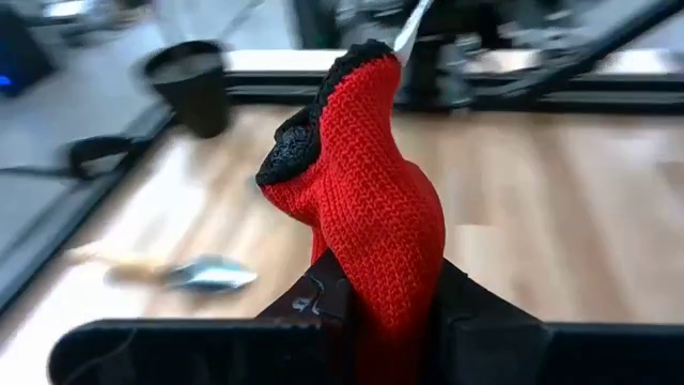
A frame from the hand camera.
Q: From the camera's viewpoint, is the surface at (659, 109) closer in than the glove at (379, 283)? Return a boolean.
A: False
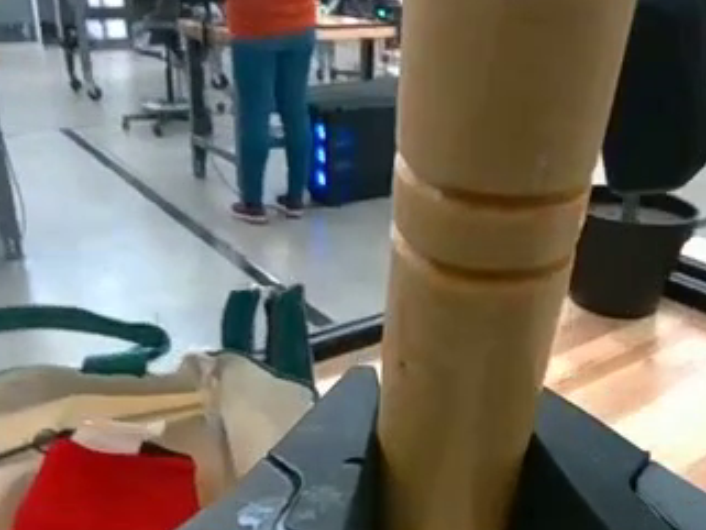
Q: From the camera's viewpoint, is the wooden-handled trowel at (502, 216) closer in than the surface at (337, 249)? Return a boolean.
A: True
